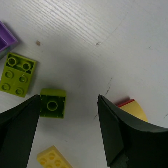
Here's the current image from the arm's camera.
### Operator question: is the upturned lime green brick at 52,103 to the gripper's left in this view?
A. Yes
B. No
A

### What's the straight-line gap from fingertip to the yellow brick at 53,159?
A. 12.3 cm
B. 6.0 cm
A

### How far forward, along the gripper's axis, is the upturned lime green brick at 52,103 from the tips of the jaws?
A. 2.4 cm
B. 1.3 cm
B

